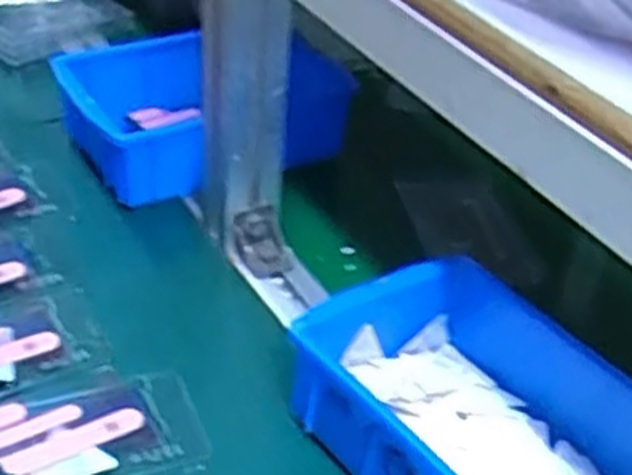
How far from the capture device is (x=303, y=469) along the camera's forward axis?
1.750ft

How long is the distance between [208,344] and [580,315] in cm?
41.5

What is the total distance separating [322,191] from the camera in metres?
0.75

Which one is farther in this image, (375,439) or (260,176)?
(260,176)

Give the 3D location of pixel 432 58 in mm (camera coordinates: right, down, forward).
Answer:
(60, -92, 522)

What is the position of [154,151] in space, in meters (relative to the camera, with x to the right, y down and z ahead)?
(-0.110, -0.059, 0.676)

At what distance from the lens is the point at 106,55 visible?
0.77 meters

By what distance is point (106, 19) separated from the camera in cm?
90.7

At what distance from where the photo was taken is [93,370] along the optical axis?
0.57m

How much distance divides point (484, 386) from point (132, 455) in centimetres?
20.4

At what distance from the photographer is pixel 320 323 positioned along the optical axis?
0.53m

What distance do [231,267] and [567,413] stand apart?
24.0 centimetres

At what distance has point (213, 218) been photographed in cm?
68.0

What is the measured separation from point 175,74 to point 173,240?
0.526 ft

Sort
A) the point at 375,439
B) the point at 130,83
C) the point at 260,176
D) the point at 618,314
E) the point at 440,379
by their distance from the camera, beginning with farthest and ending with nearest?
the point at 618,314, the point at 130,83, the point at 260,176, the point at 440,379, the point at 375,439

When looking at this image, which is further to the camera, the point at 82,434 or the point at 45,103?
the point at 45,103

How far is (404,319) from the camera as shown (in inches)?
22.52

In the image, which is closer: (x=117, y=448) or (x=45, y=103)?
(x=117, y=448)

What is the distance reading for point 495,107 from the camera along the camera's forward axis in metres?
0.49

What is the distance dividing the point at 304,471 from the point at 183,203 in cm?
24.5

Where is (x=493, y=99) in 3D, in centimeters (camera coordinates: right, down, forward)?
(8.6, -6.7, 49.2)

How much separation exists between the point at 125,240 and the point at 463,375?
0.827 feet

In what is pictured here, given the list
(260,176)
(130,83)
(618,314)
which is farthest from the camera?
(618,314)
